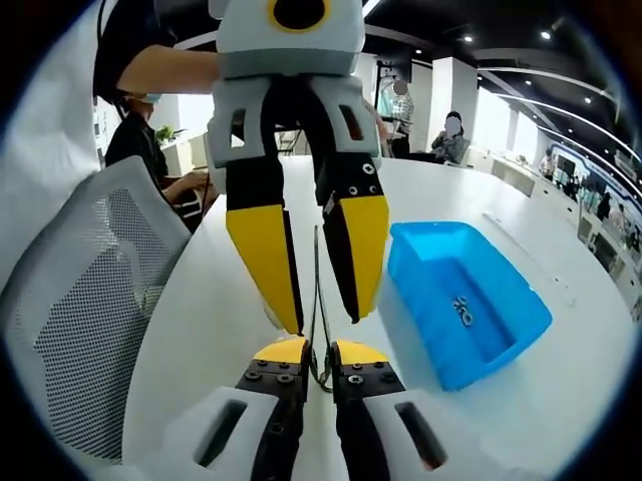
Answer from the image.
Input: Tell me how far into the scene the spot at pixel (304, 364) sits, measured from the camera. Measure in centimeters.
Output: About 8.5 centimeters from the camera.
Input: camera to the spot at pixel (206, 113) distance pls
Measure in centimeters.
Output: Looks like 317.5 centimeters.
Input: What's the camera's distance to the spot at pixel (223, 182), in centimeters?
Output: Its depth is about 7.5 centimeters.
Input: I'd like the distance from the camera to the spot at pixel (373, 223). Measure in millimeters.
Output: Around 78 millimeters.
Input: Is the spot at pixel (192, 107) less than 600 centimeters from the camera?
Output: Yes
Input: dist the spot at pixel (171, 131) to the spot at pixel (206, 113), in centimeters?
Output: Approximately 102.8 centimeters.
